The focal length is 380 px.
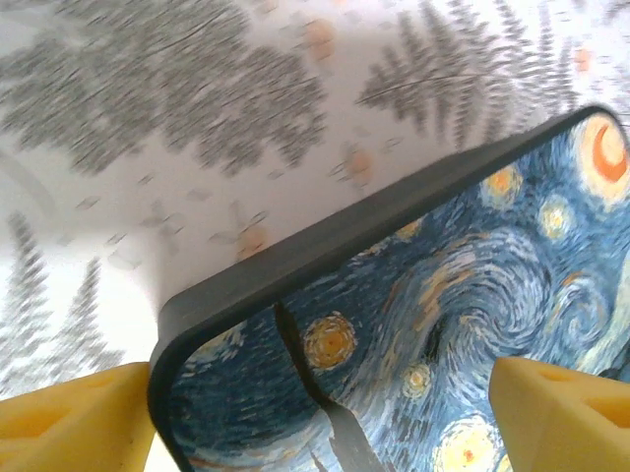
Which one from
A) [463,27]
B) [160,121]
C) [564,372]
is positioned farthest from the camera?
[463,27]

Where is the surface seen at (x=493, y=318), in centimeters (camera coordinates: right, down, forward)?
(5.1, 2.4, 11.0)

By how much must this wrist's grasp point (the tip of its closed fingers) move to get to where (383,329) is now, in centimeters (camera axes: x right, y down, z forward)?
(1.5, -1.1, 0.4)

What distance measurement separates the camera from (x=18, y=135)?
0.421 feet

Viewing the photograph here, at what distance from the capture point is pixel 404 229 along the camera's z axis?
10.0cm

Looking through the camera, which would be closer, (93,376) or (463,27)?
(93,376)

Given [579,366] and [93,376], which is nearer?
[93,376]

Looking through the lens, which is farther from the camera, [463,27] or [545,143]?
[463,27]

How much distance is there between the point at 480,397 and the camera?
0.108 metres

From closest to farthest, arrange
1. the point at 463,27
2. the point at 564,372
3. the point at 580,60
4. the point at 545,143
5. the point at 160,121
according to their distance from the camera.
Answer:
the point at 564,372
the point at 545,143
the point at 160,121
the point at 463,27
the point at 580,60

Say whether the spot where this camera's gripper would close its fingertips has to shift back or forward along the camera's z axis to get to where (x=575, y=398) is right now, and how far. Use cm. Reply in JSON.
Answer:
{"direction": "back", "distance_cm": 2.5}

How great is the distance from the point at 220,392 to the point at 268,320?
19 millimetres

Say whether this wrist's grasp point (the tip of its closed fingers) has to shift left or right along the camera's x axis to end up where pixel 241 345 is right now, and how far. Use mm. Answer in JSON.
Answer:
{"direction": "left", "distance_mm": 19}

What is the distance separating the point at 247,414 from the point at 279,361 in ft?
0.044

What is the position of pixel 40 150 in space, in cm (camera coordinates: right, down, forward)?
(-9.6, -3.0, 13.1)

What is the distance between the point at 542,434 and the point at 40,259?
0.154 meters

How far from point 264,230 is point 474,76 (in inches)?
5.69

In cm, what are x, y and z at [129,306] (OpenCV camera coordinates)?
(-7.0, 2.6, 14.2)

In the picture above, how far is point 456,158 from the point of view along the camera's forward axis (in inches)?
7.90

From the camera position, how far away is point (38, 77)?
130mm

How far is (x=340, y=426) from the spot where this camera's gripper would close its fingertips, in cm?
1.3

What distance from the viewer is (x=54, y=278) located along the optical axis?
133 mm

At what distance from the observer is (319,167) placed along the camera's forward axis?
0.171 metres

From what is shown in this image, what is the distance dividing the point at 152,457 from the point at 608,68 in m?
0.341

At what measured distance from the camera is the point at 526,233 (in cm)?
11.5

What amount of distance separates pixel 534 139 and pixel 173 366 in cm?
12.2

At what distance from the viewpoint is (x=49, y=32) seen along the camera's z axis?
0.132 metres
